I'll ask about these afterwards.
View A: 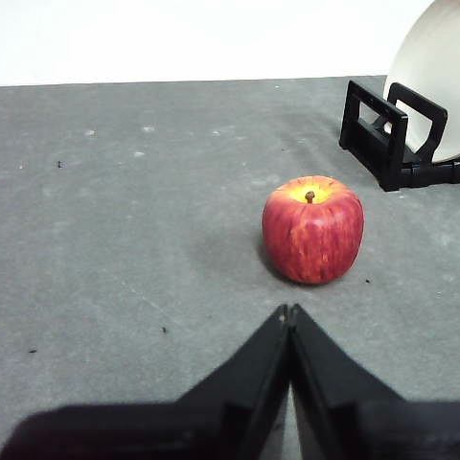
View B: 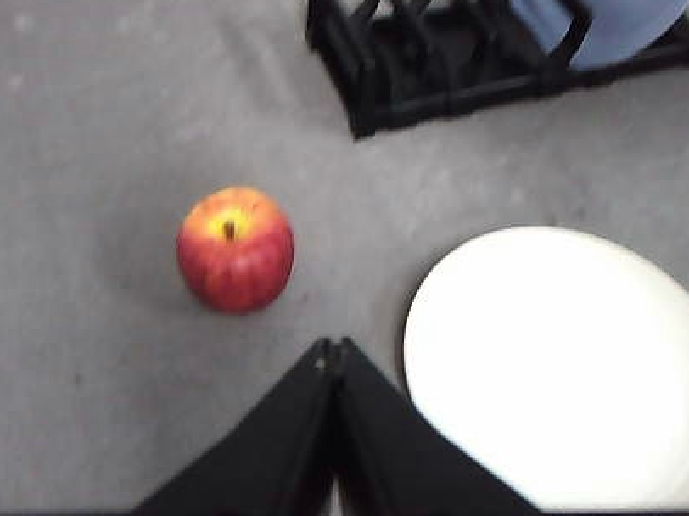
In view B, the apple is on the left.
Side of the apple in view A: right.
